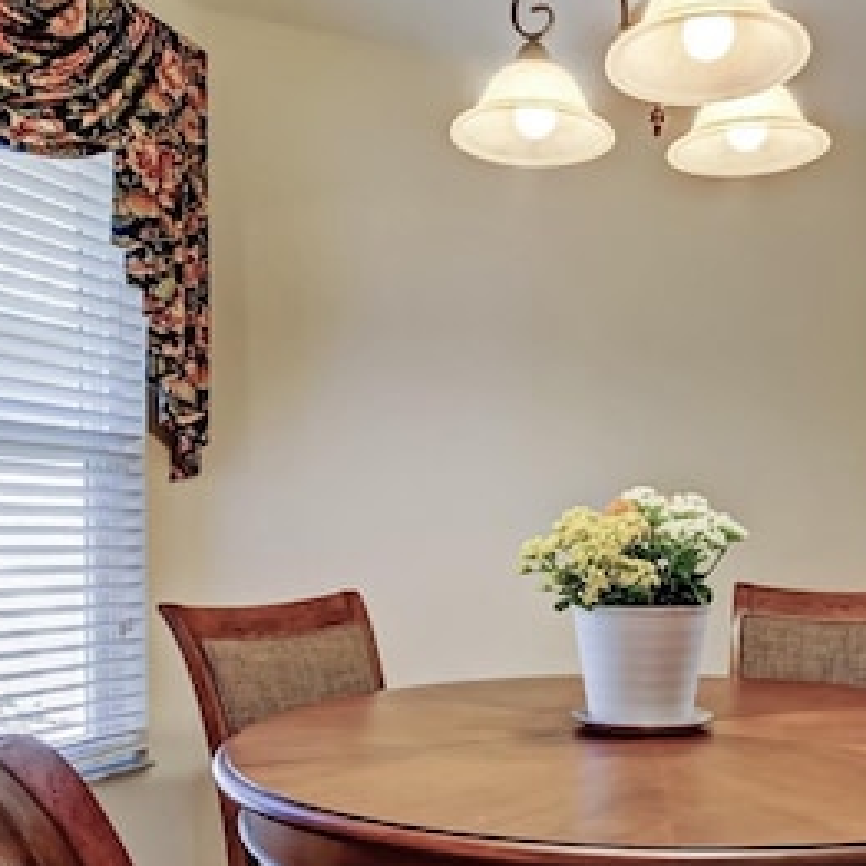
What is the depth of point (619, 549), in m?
1.503
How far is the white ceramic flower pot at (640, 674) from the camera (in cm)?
153.5
